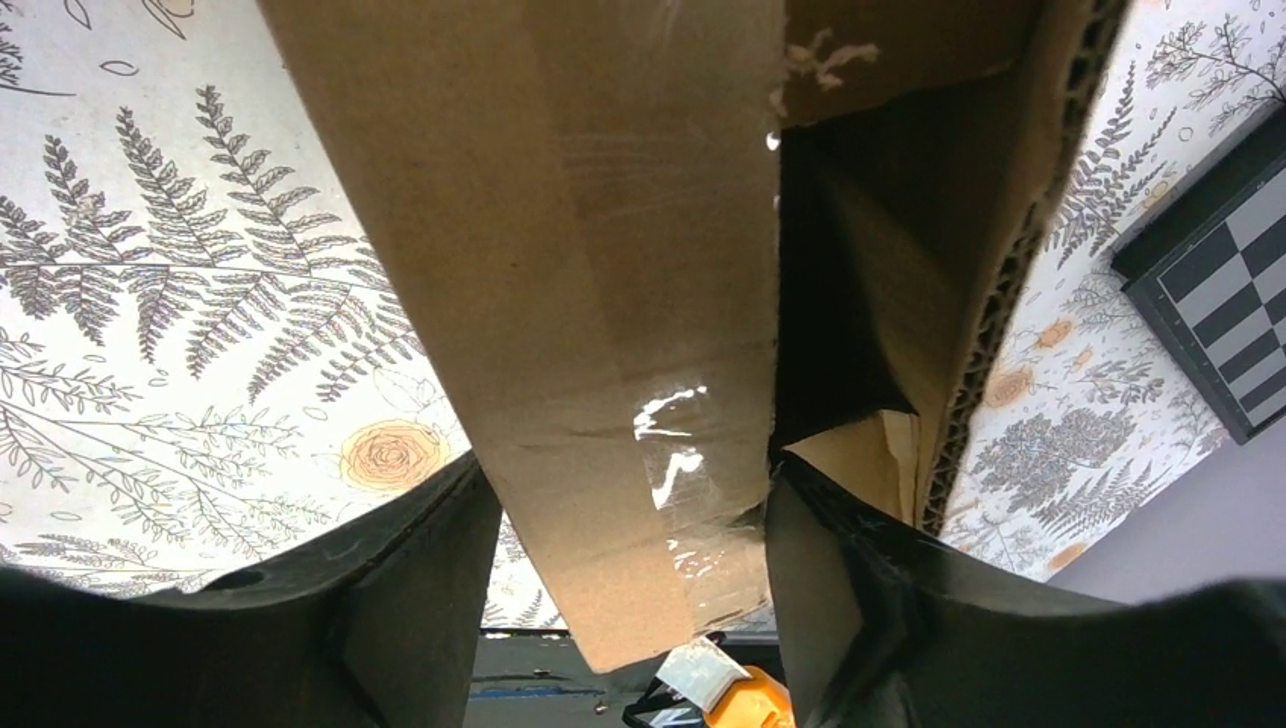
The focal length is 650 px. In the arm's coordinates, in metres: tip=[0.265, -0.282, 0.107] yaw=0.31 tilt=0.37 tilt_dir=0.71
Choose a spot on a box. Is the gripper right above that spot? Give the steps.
Box: at (551, 137)
Spot straight below the gripper: (636, 452)
Gap right in the picture ≈ -0.019 m
Gap up in the picture ≈ 0.086 m
Picture right, in the arm's axes = (cos(yaw), sin(yaw)) = (cos(0.31), sin(0.31)) = (0.952, 0.305)
Picture up, in the arm's axes = (-sin(yaw), cos(yaw)) = (-0.305, 0.952)
Move = gap right × picture right + gap up × picture up = -0.019 × (0.952, 0.305) + 0.086 × (-0.305, 0.952) = (-0.044, 0.076) m
New position = tip + move = (0.265, -0.282) + (-0.044, 0.076) = (0.221, -0.206) m
Distance to move = √((-0.044)² + 0.076²) = 0.088 m
Lined up (within 0.02 m)? 0.088 ≥ 0.02, so no
